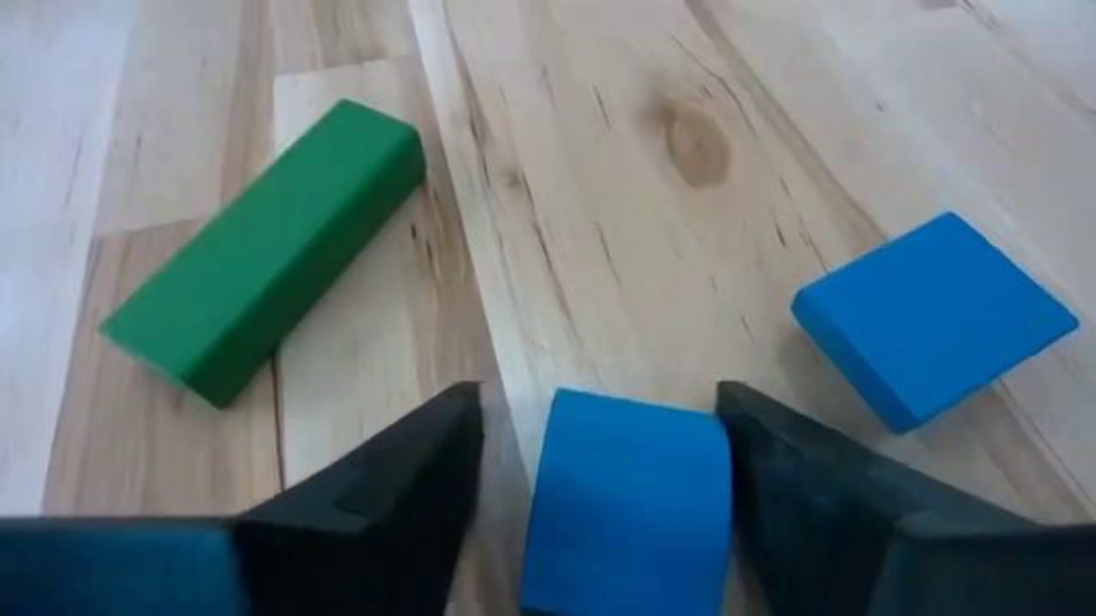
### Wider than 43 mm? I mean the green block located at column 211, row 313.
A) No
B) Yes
A) No

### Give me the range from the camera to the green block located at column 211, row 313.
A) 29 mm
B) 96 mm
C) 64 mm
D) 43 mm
B) 96 mm

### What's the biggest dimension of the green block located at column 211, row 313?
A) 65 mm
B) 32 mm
A) 65 mm

